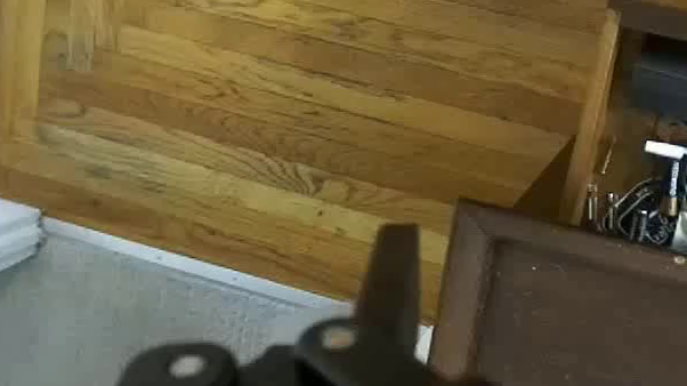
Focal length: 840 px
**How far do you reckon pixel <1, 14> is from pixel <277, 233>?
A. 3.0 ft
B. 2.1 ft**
B

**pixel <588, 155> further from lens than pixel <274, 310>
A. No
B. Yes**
A

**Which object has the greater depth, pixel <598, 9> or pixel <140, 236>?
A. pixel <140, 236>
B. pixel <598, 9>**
A

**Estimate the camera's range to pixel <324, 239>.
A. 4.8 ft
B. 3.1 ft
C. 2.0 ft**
A

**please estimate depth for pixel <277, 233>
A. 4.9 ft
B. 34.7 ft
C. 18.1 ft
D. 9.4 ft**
A

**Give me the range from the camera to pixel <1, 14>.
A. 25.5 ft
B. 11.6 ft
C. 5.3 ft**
C

